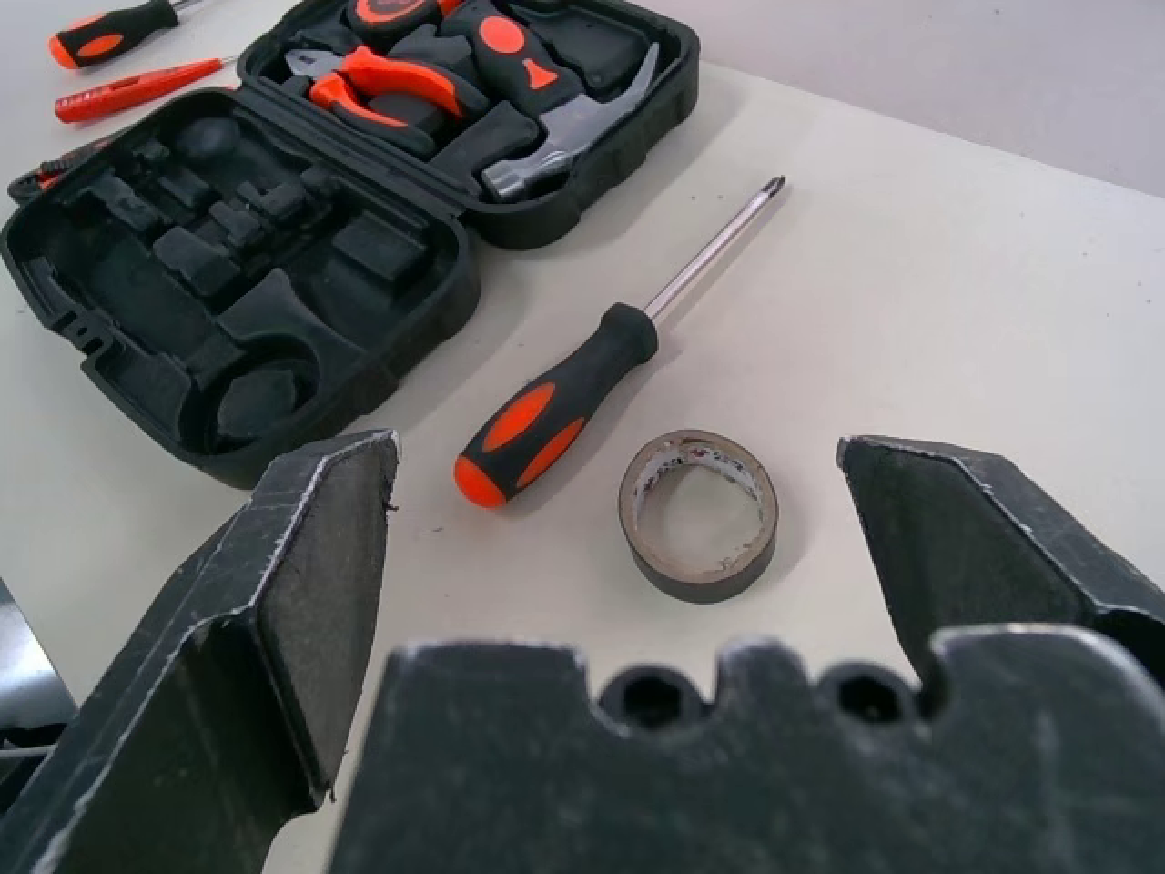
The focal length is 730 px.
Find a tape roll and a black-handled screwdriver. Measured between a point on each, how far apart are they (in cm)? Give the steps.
Tape roll: at (710, 450), depth ~ 23.6 cm
Black-handled screwdriver: at (528, 436), depth ~ 23.8 cm
Gap in the image plane ~ 5.9 cm
Depth gap = 23.8 - 23.6 = 0.2 cm
Straight-line distance = sqrt(gap in the image plane**2 + depth gap**2) = sqrt(5.9**2 + 0.2**2) = 5.9 cm
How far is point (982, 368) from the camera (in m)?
0.242
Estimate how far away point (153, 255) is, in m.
0.353
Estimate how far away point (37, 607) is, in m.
0.273
